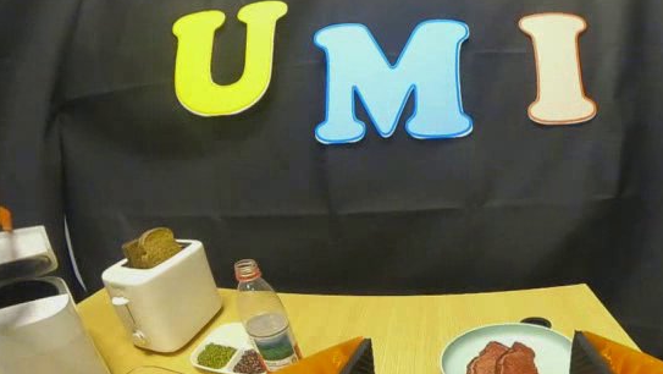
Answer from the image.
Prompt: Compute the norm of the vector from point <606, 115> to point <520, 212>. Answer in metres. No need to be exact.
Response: 0.31 m

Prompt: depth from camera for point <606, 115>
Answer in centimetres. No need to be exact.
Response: 67 cm

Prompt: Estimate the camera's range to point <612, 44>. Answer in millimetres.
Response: 656 mm

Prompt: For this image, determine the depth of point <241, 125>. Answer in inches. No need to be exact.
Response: 36 in

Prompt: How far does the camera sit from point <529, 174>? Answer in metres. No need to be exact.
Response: 0.74 m

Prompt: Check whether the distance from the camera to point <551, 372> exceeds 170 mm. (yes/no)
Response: Yes

